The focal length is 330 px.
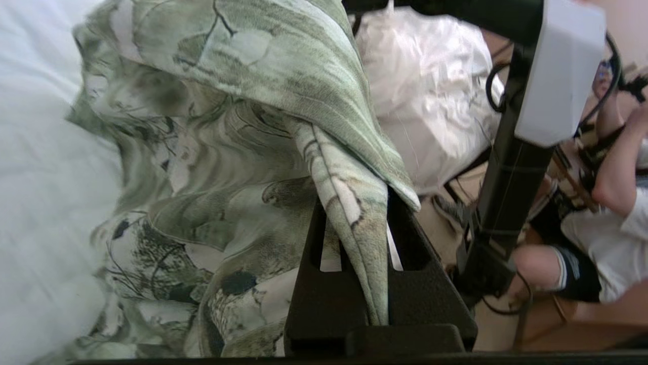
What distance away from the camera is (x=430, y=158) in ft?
3.858

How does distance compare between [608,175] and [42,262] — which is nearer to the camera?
[42,262]

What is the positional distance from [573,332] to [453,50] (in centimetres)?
134.6

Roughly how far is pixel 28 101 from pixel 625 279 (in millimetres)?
1746

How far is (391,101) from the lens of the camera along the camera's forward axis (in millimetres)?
1107

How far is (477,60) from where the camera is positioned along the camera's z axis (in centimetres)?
135.2

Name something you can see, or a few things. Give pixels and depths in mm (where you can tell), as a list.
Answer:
- seated person (607, 228): 1253 mm
- shirt (243, 102)
- heaped duvet (426, 86): 1119 mm

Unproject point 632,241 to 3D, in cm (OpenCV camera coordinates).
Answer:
(113.0, 20.1, 117.9)

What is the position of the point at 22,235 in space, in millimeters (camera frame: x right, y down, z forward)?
(-313, 52, 344)

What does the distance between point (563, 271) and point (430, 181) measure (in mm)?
632

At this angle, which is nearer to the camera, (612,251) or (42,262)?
(42,262)

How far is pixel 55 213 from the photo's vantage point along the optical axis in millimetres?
369

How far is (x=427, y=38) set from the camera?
3.730 feet

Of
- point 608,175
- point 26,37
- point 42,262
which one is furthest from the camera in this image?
point 608,175

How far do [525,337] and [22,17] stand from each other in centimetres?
220.8

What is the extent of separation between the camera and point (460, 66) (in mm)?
1239

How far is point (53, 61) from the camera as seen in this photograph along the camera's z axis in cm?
44.6

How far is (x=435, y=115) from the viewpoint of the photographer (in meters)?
1.141
